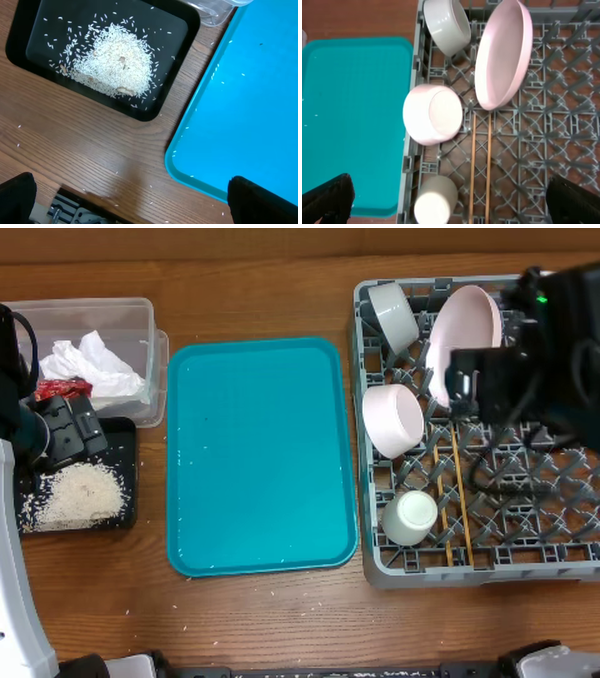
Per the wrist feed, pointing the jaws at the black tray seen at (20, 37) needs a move up.
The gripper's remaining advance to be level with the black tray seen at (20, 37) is 0.29 m.
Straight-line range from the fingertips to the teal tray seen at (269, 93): 0.34 m.
